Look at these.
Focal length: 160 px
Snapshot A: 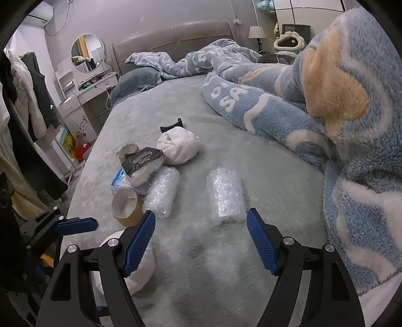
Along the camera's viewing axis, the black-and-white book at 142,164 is one hundred seventy-nine millimetres out.
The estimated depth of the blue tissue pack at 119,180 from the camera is two hundred eighteen millimetres.
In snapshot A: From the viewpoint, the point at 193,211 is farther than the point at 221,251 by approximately forty-two millimetres.
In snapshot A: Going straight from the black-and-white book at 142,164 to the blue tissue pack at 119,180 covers seventy-two millimetres.
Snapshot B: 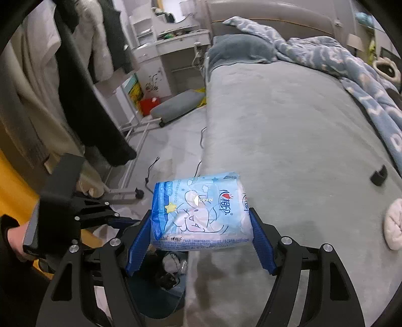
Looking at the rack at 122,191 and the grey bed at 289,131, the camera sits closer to the grey bed.
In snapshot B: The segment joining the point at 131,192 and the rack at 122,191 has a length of sixty-three millimetres.
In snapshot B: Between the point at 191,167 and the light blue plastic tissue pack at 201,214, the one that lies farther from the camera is the point at 191,167.
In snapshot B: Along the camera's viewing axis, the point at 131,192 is seven hundred twenty-five millimetres out.
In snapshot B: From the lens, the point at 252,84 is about four hundred two millimetres away.
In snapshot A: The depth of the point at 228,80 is three hundred eighty-one millimetres.
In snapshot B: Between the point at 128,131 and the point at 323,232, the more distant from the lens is the point at 128,131.
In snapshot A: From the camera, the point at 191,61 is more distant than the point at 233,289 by six hundred eighty-four millimetres.
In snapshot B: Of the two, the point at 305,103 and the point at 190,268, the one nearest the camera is the point at 190,268.
